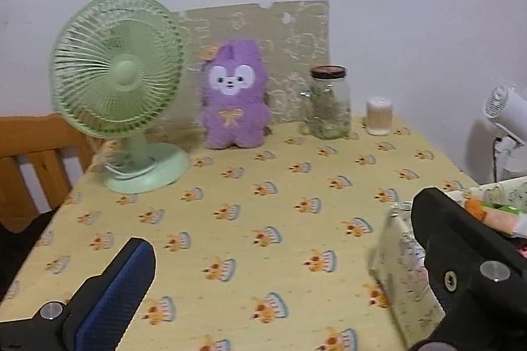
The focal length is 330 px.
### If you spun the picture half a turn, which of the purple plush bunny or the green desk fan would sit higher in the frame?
The purple plush bunny.

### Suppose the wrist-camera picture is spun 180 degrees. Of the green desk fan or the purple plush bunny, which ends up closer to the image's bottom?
The green desk fan.

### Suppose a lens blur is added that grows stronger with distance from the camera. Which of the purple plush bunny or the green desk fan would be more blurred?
The purple plush bunny.

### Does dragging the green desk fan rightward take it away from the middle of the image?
No.

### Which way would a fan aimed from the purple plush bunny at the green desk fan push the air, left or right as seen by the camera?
Left.

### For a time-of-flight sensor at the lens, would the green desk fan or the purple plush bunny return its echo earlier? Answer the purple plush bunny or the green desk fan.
The green desk fan.

